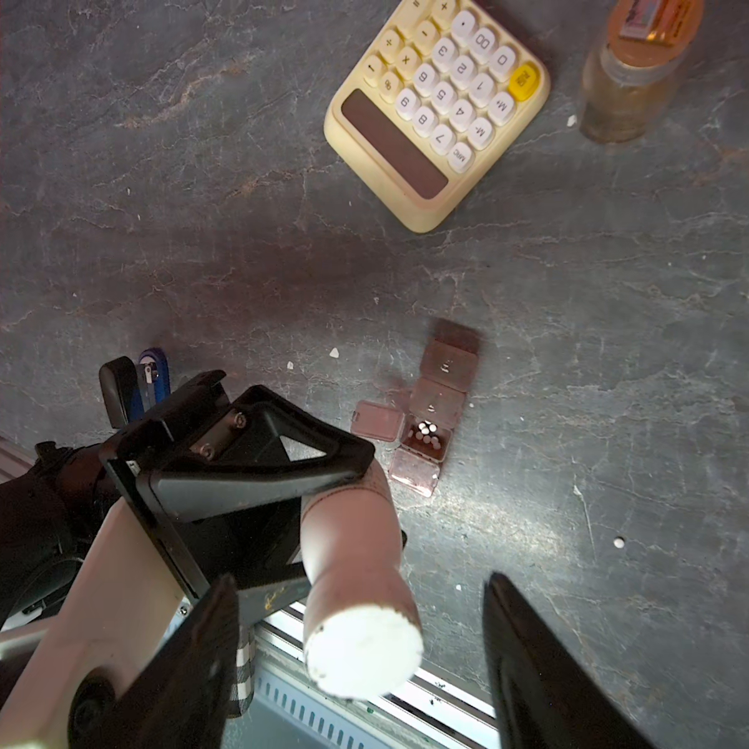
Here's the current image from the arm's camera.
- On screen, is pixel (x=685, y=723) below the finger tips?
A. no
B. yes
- B
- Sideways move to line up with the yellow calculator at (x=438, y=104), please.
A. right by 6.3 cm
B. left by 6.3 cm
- A
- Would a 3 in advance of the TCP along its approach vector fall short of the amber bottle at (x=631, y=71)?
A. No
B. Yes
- B
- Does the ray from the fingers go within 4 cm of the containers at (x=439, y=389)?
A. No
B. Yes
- A
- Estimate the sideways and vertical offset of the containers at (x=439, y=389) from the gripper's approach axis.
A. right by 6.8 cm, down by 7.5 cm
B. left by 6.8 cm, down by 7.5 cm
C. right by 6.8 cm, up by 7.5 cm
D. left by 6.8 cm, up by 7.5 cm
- A
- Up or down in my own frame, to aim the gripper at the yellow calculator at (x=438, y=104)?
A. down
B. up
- B
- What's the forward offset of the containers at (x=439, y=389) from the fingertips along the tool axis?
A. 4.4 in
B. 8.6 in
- B
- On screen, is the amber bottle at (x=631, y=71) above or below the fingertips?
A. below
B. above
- B
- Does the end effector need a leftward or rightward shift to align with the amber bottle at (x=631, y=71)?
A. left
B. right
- B
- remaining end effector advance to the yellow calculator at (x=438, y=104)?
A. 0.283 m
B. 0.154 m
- A
